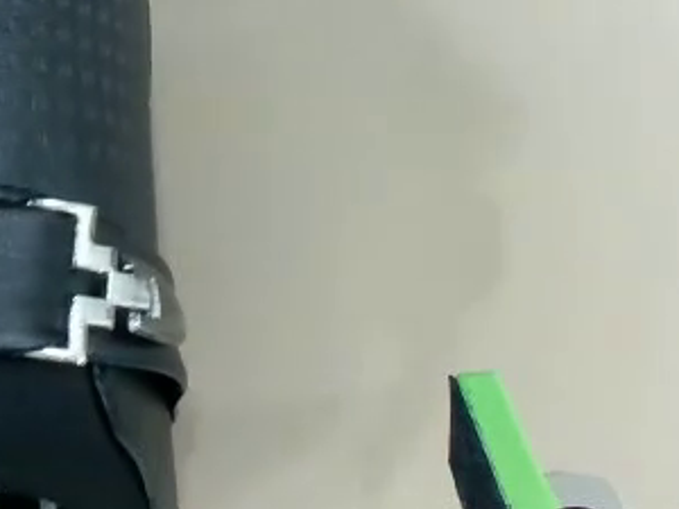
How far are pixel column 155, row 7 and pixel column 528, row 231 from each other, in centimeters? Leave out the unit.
11.5
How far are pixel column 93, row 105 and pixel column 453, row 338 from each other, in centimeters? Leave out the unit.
13.2
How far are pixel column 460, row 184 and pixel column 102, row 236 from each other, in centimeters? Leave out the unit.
11.3
